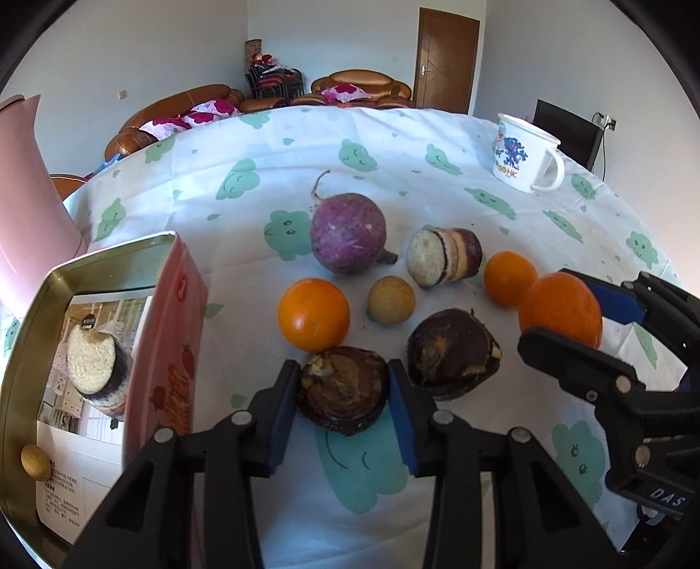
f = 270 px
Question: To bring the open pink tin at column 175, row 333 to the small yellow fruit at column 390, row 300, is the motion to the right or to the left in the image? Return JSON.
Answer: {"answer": "right"}

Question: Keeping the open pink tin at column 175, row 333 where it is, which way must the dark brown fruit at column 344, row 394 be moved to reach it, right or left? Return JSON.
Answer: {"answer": "left"}

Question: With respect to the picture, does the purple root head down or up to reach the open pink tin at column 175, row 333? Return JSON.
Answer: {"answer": "down"}

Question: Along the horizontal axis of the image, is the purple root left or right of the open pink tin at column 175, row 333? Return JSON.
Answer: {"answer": "right"}

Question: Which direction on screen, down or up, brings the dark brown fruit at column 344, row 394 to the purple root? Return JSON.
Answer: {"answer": "up"}

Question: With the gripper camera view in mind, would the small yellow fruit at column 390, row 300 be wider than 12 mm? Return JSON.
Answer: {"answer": true}

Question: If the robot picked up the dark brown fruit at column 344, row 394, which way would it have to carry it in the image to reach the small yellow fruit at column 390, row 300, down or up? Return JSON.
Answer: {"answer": "up"}

